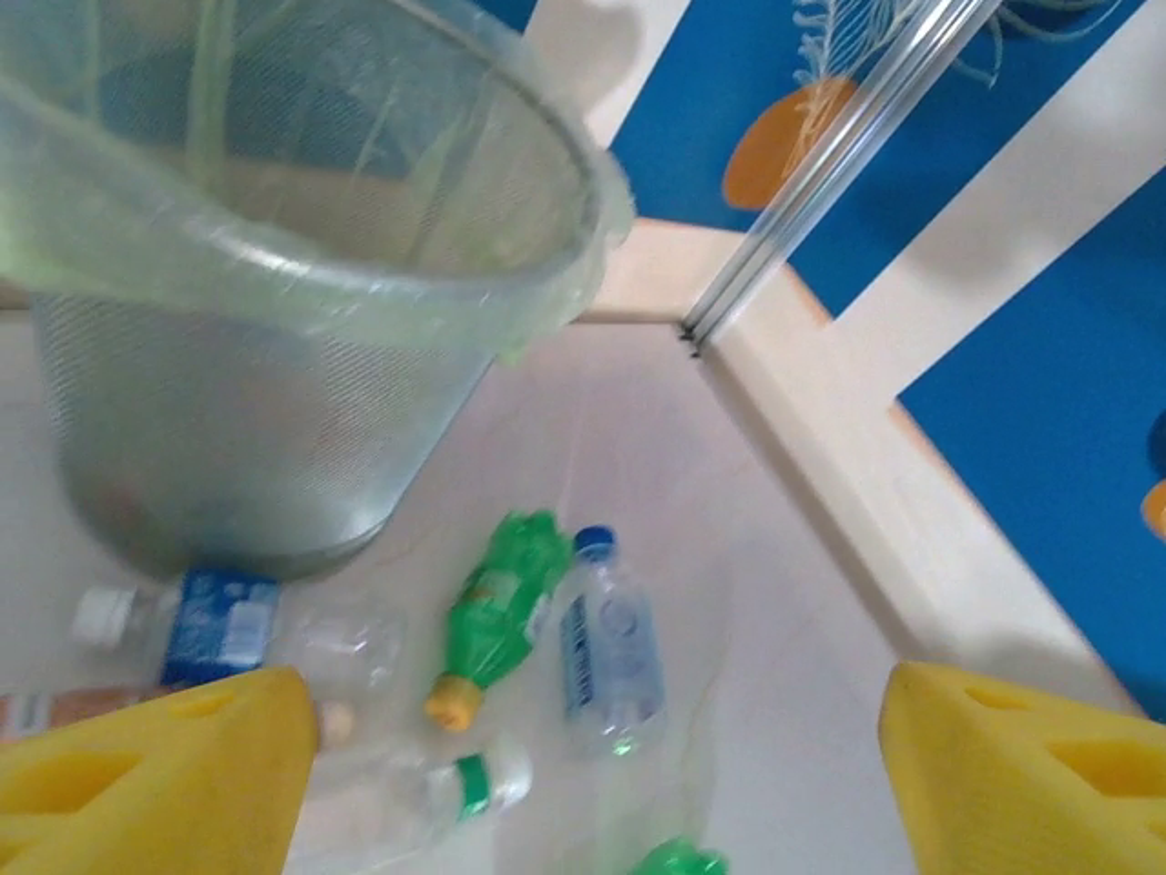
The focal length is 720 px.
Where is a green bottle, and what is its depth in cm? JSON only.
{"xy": [500, 609], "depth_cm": 44.9}
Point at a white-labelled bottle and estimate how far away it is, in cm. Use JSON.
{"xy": [613, 673], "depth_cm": 46.5}
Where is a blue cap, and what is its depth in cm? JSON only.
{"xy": [596, 538], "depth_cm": 54.7}
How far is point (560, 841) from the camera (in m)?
0.44
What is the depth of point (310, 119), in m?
0.44
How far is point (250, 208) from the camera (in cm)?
46.8
